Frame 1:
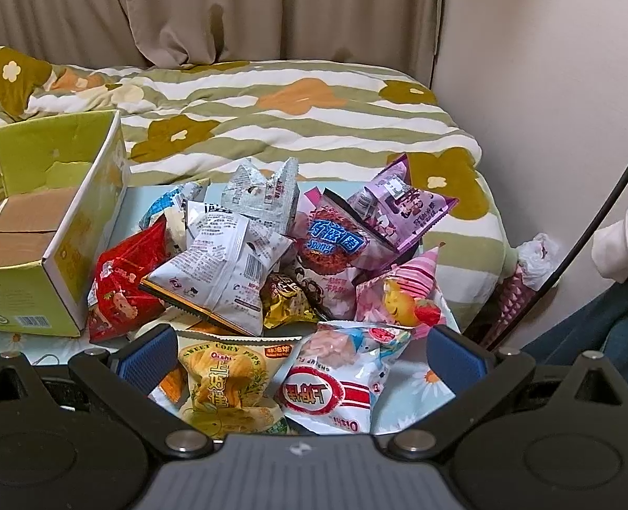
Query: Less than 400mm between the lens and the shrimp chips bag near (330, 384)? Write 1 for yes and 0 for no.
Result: 1
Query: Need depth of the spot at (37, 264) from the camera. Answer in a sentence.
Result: From where the picture was taken, the spot at (37, 264) is about 274mm away.
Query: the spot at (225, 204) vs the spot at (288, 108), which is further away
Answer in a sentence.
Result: Given the spot at (225, 204) and the spot at (288, 108), the farther one from the lens is the spot at (288, 108).
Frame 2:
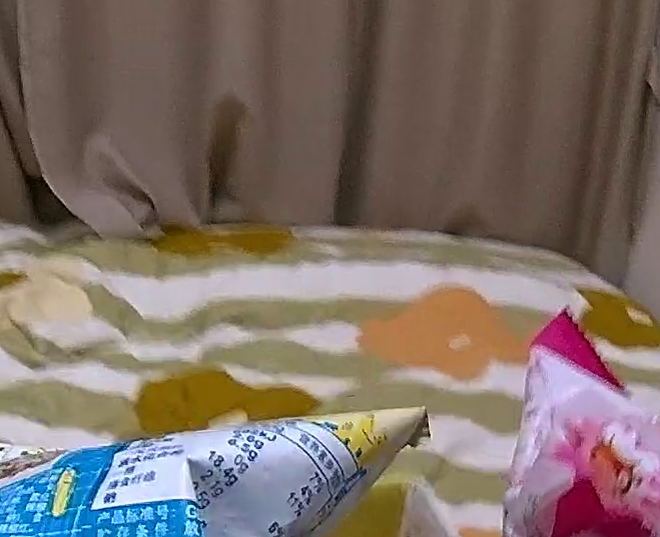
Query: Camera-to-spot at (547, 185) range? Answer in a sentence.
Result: The depth at the spot at (547, 185) is 1460mm.
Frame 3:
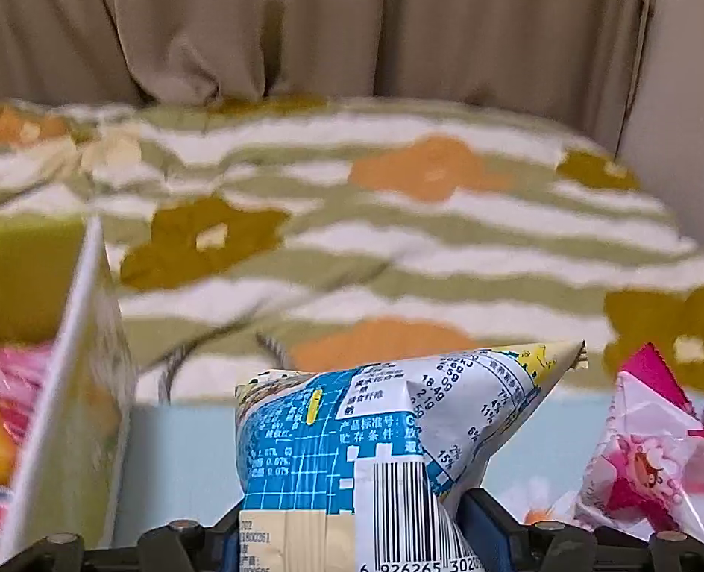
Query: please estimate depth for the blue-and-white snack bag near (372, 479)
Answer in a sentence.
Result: The blue-and-white snack bag near (372, 479) has a depth from the camera of 111mm.
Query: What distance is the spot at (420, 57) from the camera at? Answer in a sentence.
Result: The depth of the spot at (420, 57) is 1233mm.
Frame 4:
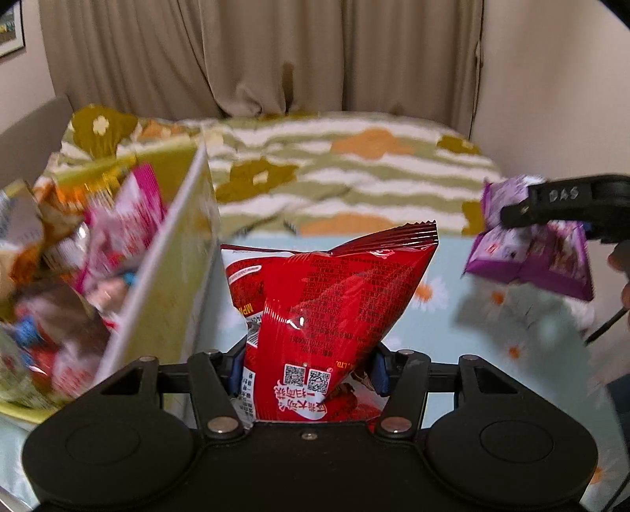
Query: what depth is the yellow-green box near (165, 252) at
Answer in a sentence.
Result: The estimated depth of the yellow-green box near (165, 252) from the camera is 179mm.
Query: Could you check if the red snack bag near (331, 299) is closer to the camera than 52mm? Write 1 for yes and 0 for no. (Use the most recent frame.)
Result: 0
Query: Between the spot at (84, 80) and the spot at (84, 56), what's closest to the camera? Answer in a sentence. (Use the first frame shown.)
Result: Of the spot at (84, 80) and the spot at (84, 56), the camera is closer to the spot at (84, 80).
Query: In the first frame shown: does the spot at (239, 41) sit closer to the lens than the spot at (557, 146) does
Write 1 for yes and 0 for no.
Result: 0
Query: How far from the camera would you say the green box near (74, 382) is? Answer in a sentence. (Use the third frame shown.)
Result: The green box near (74, 382) has a depth from the camera of 199mm.
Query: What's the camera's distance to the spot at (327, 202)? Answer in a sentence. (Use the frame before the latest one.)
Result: The distance from the camera to the spot at (327, 202) is 830mm.
